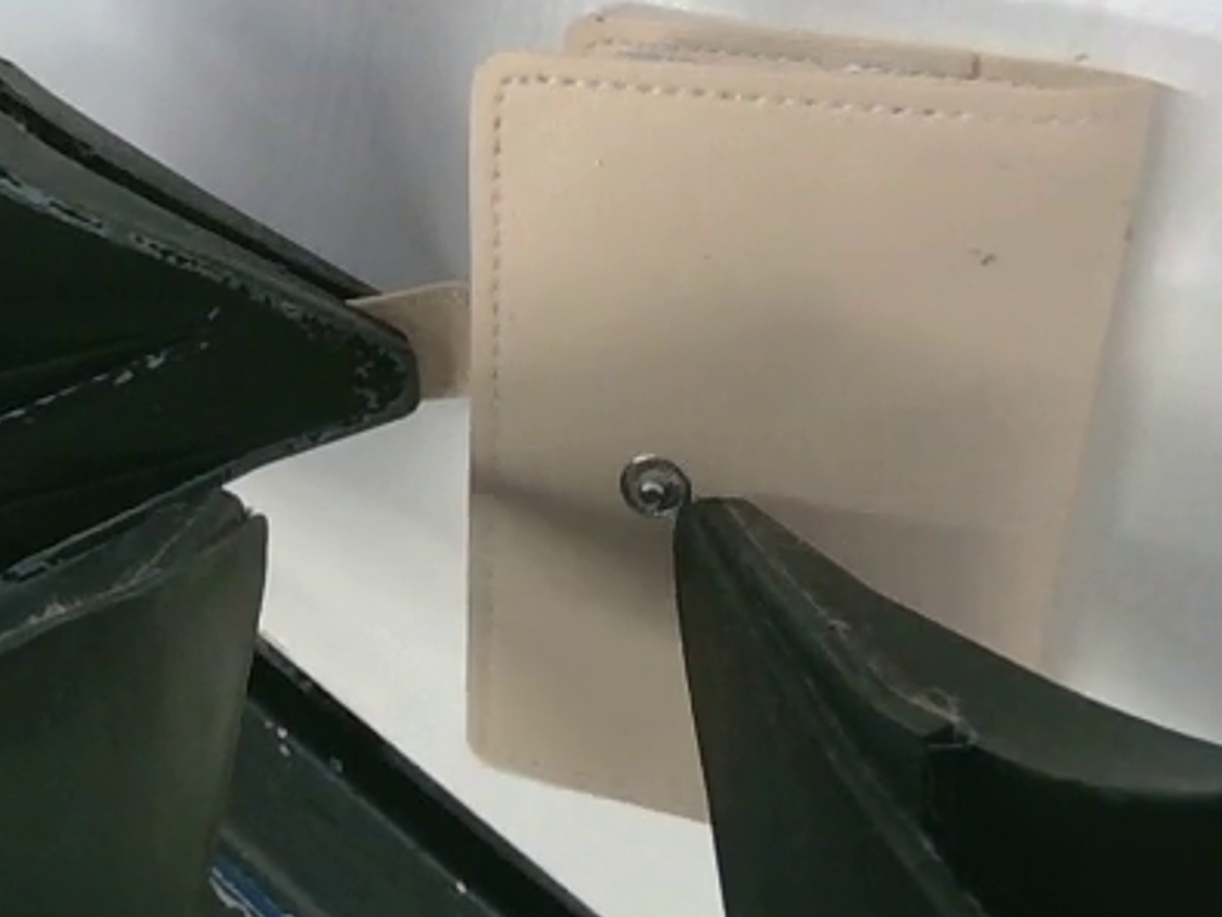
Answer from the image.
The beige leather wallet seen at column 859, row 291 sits 5.6 in from the camera.
